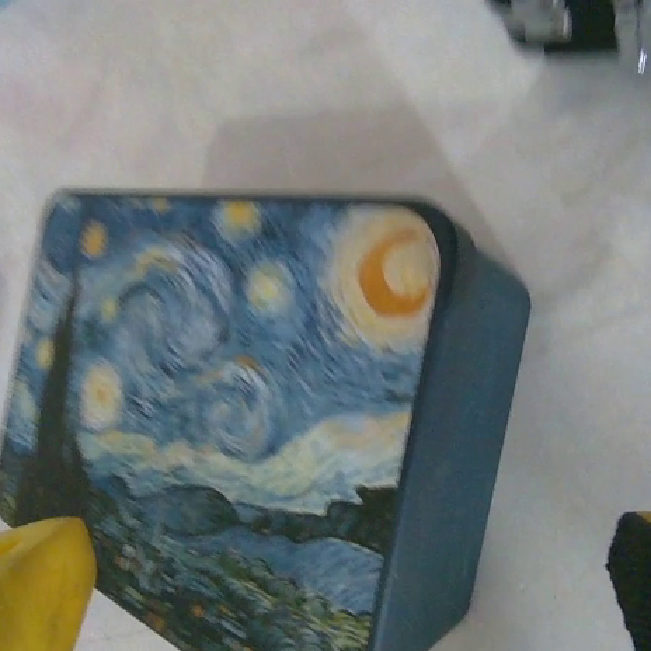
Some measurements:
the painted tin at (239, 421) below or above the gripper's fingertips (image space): above
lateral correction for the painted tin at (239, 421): left
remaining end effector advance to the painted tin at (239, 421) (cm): 5.5
